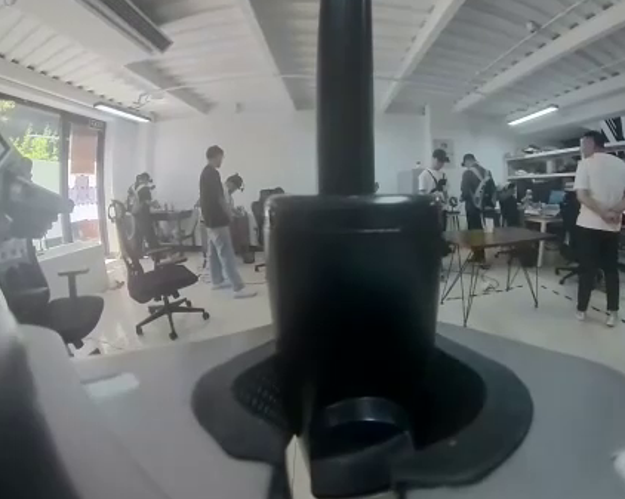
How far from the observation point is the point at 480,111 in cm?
314.4

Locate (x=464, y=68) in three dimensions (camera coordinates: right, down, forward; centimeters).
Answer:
(195.4, -241.6, 193.4)

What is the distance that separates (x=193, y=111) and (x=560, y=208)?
6.270 m

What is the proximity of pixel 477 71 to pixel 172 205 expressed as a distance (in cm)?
578.9

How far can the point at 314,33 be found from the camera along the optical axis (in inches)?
68.38

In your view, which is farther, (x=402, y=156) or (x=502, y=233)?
(x=402, y=156)

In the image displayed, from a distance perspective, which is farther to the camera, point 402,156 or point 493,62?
point 402,156

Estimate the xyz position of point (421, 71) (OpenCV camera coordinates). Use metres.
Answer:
(1.421, -2.466, 2.247)

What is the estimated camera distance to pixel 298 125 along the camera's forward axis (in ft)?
12.344

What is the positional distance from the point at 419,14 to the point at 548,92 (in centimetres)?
293.8

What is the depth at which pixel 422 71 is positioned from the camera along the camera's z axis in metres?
2.242

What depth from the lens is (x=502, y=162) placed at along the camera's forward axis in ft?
10.935

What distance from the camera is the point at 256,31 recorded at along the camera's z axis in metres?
1.534

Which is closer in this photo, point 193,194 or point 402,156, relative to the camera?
point 402,156

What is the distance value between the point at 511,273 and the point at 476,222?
86.7 centimetres

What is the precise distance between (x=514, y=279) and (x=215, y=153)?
153.19 inches

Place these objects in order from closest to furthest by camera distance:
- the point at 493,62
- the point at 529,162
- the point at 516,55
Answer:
the point at 516,55 → the point at 493,62 → the point at 529,162

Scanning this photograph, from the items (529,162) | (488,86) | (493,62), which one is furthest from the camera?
(529,162)

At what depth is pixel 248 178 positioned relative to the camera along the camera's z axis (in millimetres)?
4059

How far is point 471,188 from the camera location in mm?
2317

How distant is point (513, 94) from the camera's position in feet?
7.195

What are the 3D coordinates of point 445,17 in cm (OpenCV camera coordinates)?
(99.8, -191.5, 101.7)

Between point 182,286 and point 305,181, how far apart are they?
9.101 ft
